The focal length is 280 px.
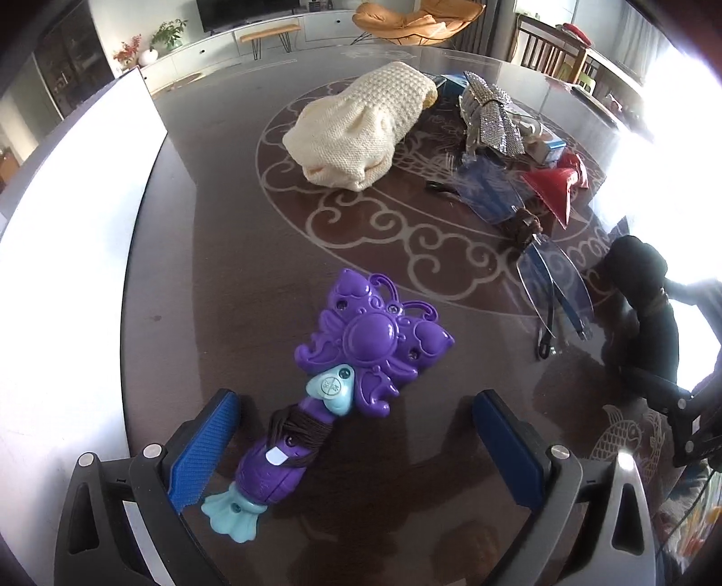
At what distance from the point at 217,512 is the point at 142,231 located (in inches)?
7.36

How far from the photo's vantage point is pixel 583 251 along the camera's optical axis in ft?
0.469

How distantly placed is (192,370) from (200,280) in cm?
5.0

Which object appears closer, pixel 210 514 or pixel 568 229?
pixel 210 514

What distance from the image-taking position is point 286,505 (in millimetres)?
96

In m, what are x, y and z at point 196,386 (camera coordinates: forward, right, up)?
(0.115, -0.076, -0.036)

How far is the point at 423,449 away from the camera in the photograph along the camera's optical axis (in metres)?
0.105

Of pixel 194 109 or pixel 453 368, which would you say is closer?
pixel 453 368

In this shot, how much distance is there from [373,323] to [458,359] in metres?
0.047

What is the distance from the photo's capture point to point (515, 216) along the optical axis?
0.412 ft

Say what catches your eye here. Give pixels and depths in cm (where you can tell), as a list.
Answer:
- white board (68, 280)
- purple butterfly toy wand (361, 356): 9.9 cm

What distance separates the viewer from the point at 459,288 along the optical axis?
0.434 ft

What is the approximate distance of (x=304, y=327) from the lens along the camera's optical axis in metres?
0.126

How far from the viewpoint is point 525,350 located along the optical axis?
119mm

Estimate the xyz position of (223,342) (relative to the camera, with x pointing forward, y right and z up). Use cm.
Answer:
(12.3, -6.3, -1.5)

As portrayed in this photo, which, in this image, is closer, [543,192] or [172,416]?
[172,416]

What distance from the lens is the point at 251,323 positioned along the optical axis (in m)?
0.127

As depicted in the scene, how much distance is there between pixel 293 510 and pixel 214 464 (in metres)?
0.041
